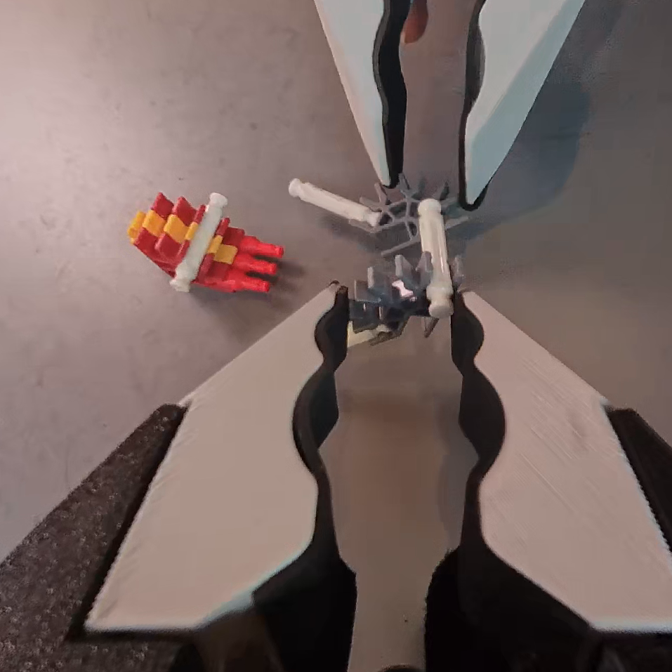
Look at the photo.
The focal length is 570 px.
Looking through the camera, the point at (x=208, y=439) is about 0.09 meters away.
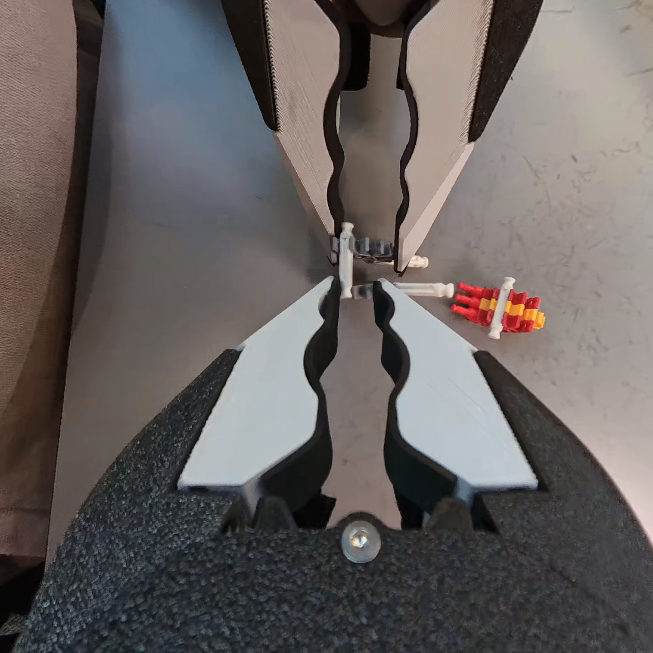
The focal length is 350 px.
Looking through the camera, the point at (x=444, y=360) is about 0.09 meters away.
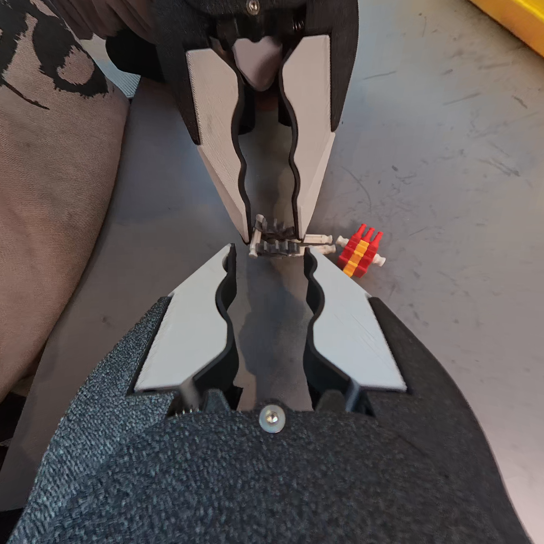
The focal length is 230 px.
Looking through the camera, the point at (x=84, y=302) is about 0.20 meters away.
